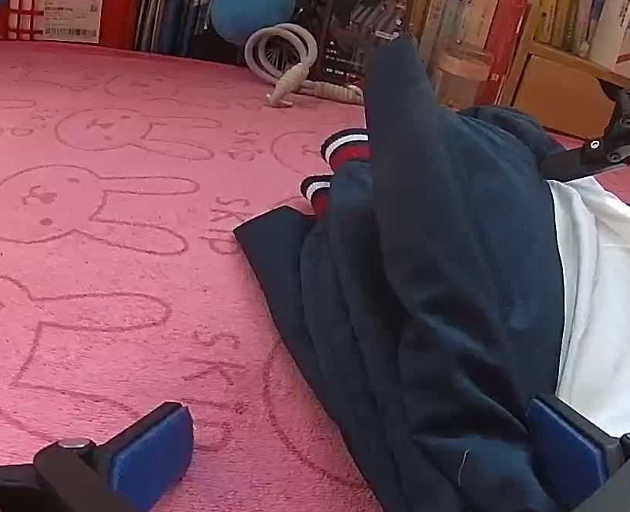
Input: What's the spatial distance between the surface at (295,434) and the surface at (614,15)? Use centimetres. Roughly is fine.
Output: 57
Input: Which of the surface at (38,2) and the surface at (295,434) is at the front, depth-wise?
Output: surface at (295,434)
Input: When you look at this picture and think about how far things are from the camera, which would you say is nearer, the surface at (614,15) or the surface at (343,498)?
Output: surface at (343,498)
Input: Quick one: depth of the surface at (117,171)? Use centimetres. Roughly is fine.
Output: 29
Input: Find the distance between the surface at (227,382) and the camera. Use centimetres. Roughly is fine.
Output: 18
